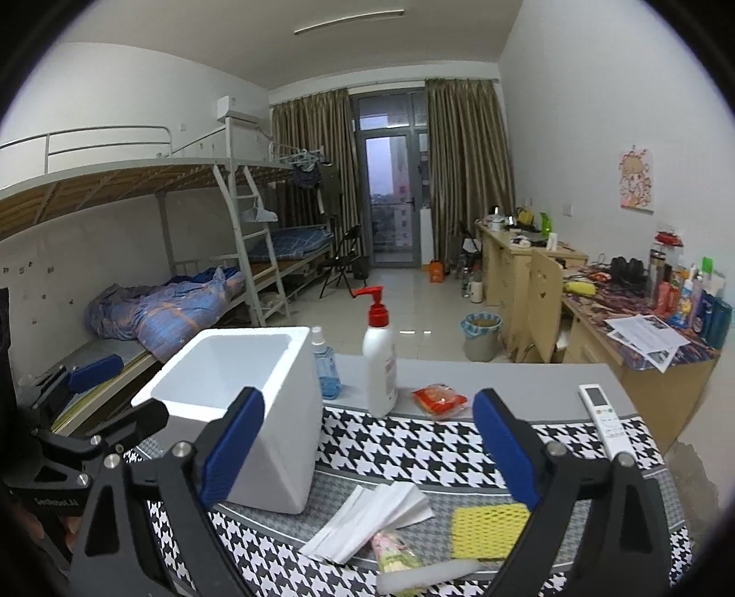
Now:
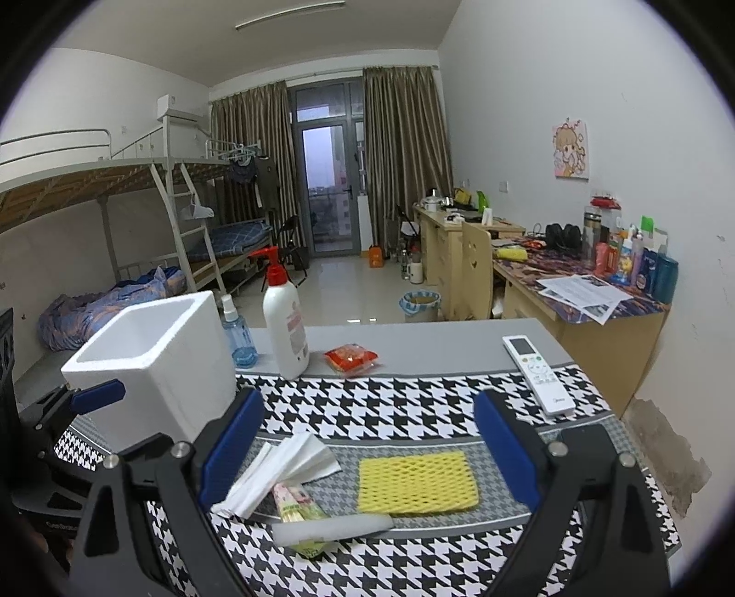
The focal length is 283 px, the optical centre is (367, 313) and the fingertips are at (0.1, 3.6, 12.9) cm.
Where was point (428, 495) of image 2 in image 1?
[513, 542]
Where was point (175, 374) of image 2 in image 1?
[281, 430]
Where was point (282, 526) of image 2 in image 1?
[389, 576]
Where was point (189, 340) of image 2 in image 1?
[291, 388]
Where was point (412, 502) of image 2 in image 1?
[500, 548]
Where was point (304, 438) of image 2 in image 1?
[406, 490]
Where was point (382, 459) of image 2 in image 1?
[474, 508]
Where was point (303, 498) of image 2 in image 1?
[402, 545]
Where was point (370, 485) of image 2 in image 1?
[465, 533]
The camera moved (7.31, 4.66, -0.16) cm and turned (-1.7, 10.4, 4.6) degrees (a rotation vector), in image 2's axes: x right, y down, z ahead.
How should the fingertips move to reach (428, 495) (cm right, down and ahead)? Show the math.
In image 1: (513, 542)
Lens distortion: too large to triangulate
Depth ≈ 21.7 cm
Right of the camera ≈ 5.6 cm
Down from the camera ≈ 16.8 cm
Offset = (right, down, depth) - fingertips = (5.6, 16.8, 21.7) - (0.1, 3.6, 12.9) = (5.5, 13.2, 8.8) cm
Between the fingers? no
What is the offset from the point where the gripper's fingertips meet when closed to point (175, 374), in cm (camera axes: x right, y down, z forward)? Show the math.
In image 1: (281, 430)
Lens distortion: noticeable, but triangulation still works here
Without the rotation = (281, 430) rotated by (1.7, -10.4, -4.6) degrees = (233, 437)
Disparity in y = 437 - 374 = 63 px
Pixels from centre = 437 - 313 = 124 px
Depth = (focal length * move down - pixels from centre * move ahead) / disparity = (283 * 4.66 - 124 * (-0.16)) / 63 = (1318.78 - (-19.84)) / 63 = 1338.62 / 63 = 21.2 cm
Right of the camera ≈ -17.7 cm
Down from the camera ≈ 5.7 cm
Offset = (right, down, depth) - fingertips = (-17.7, 5.7, 21.2) - (0.1, 3.6, 12.9) = (-17.8, 2.1, 8.3) cm
Between the fingers? no
